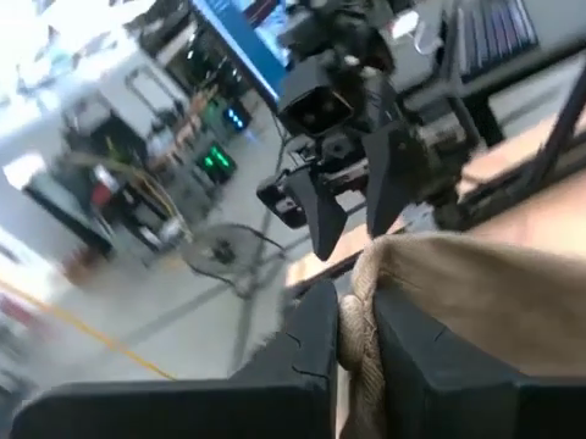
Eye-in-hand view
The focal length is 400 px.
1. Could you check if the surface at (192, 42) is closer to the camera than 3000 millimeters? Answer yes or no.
no
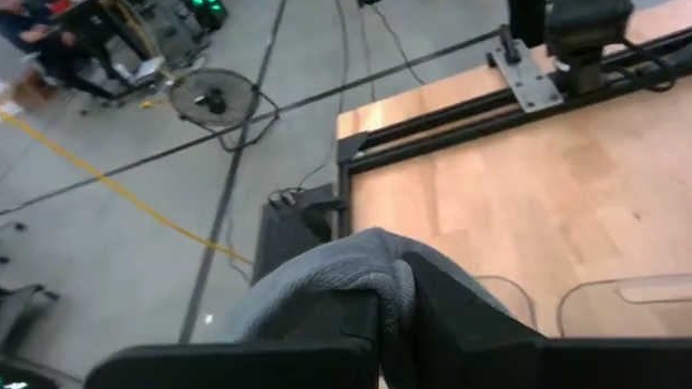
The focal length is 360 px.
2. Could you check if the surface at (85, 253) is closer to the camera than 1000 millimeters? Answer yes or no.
no
